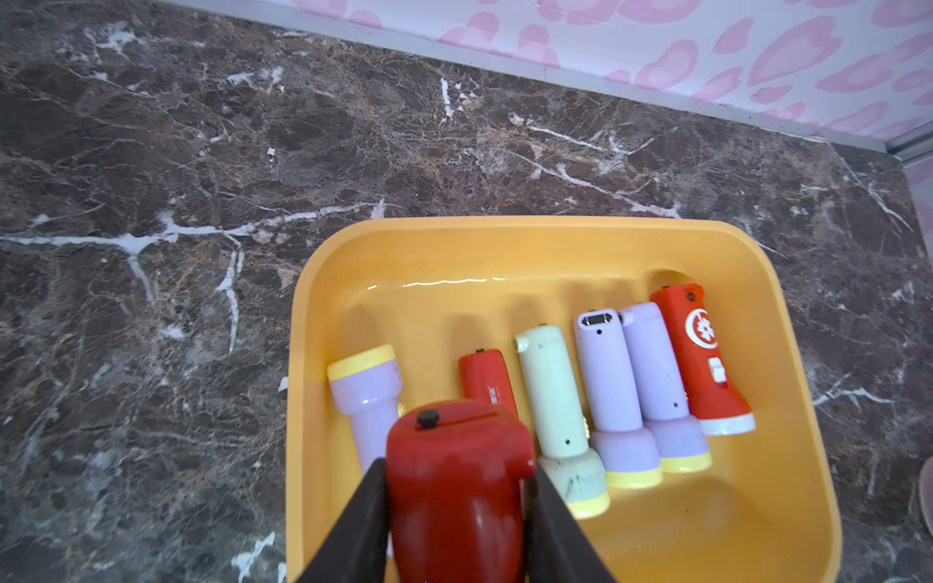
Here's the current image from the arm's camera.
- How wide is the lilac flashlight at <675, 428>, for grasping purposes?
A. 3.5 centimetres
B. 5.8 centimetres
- A
